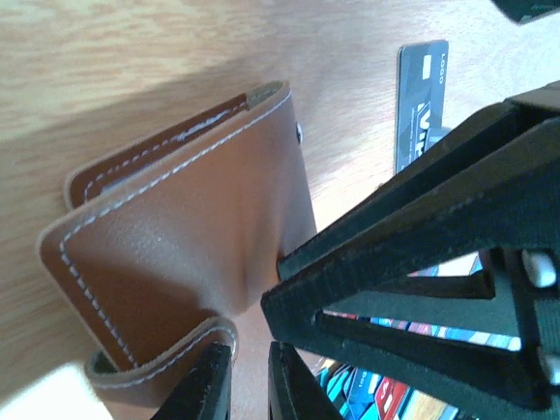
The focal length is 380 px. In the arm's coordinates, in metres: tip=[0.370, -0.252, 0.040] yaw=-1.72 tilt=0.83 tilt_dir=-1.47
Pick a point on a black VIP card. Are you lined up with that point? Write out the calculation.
Black VIP card: at (423, 62)
Where the gripper would land if it went straight down: (221, 346)
Error right in the picture ≈ 0.142 m
Error up in the picture ≈ 0.088 m
Picture right, in the arm's axes = (cos(yaw), sin(yaw)) = (cos(-1.72), sin(-1.72)) = (-0.149, -0.989)
Picture up, in the arm's axes = (-sin(yaw), cos(yaw)) = (0.989, -0.149)
Move = error right · picture right + error up · picture up = 0.142 · (-0.149, -0.989) + 0.088 · (0.989, -0.149) = (0.066, -0.154) m
Goal = tip + move = (0.370, -0.252) + (0.066, -0.154) = (0.436, -0.406) m
Distance to move = √(0.066² + (-0.154)²) = 0.168 m
Lined up (within 0.02 m)? 0.168 ≥ 0.02, so no
